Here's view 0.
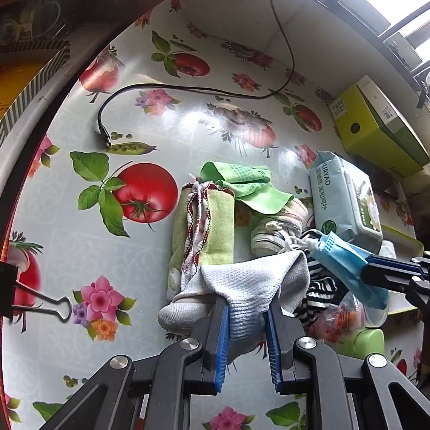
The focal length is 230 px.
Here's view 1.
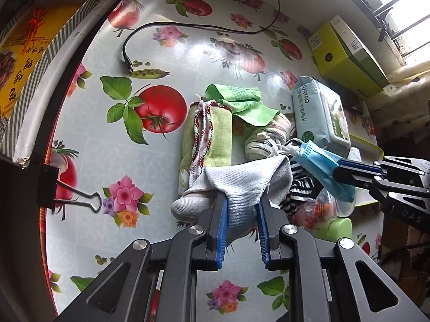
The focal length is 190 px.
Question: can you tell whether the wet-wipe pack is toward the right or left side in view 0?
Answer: right

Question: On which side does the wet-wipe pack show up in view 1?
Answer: right

